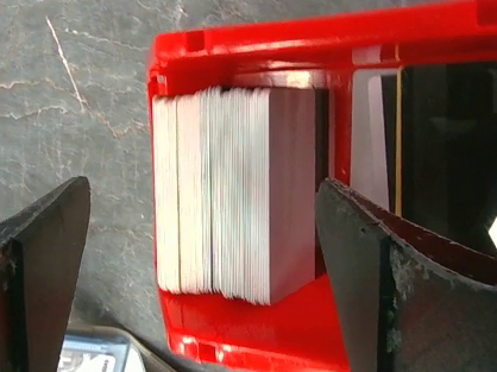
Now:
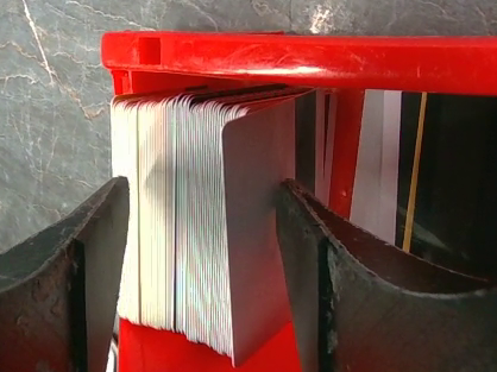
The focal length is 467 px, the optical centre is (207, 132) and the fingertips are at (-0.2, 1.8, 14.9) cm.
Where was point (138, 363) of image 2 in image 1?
[182, 320]
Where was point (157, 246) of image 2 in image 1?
[196, 222]
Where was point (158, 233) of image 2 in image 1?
[197, 213]
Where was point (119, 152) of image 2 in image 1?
[160, 143]
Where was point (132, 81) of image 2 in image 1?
[167, 84]
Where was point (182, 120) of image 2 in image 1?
[216, 106]
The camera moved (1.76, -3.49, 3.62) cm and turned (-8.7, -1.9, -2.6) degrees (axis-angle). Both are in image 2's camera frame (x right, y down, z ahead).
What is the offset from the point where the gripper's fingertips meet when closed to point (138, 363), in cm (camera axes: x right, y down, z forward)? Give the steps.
Match in image 1: (182, 320)
Lens distortion: small
Corrected for the turn = (182, 320) rotated by (8.7, 1.9, 2.6) degrees = (192, 241)
Shift in y = 241 − 363 = -122 px
Pixels from centre = 241 − 132 = 109 px
Depth = (focal length × move down − pixels from centre × move ahead) / shift = (467 × (-3.49) − 109 × 3.62) / (-122) = (-1629.83 − 394.58) / (-122) = -2024.41 / (-122) = 16.6 cm
Right of the camera = (x − centre x) × depth / focal length = (138 − 207) × 16.6 / 467 = -2.5 cm
Down from the camera = (y − centre y) × depth / focal length = (363 − 132) × 16.6 / 467 = 8.2 cm
From the fingertips = (right, down, depth) − fingertips = (-2.5, 8.2, 16.6) − (-0.2, 1.8, 14.9) = (-2.3, 6.4, 1.7) cm
Between the fingers? no
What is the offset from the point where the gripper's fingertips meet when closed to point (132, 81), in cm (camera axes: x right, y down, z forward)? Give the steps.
Match in image 1: (167, 84)
Lens distortion: small
Corrected for the turn = (167, 84) rotated by (8.7, 1.9, 2.6) degrees = (186, 9)
Shift in y = 9 − 81 = -72 px
Pixels from centre = 9 − 132 = -123 px
Depth = (focal length × move down − pixels from centre × move ahead) / shift = (467 × (-3.49) − (-123) × 3.62) / (-72) = (-1629.83 − (-445.26)) / (-72) = -1184.57 / (-72) = 16.5 cm
Right of the camera = (x − centre x) × depth / focal length = (132 − 207) × 16.5 / 467 = -2.6 cm
Down from the camera = (y − centre y) × depth / focal length = (81 − 132) × 16.5 / 467 = -1.8 cm
From the fingertips = (right, down, depth) − fingertips = (-2.6, -1.8, 16.5) − (-0.2, 1.8, 14.9) = (-2.4, -3.6, 1.6) cm
Between the fingers? no
